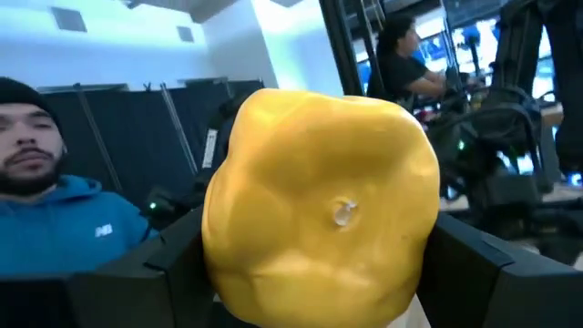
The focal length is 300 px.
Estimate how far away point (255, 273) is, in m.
0.08
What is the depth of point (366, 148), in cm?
7.3
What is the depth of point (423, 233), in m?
0.08
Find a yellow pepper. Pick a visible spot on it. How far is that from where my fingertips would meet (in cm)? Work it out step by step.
Where the fingertips would meet: at (320, 216), depth: about 10.9 cm
Yellow pepper: at (318, 200), depth: about 7.6 cm
Ahead = object depth - fingertip depth = 7.6 - 10.9 = -3.3 cm
Right of the fingertips: about -0.4 cm
Down from the fingertips: about -0.9 cm
Total distance = sqrt(ahead^2 + right^2 + down^2) = sqrt((-3.3)^2 + (-0.4)^2 + (-0.9)^2) = 3.4 cm
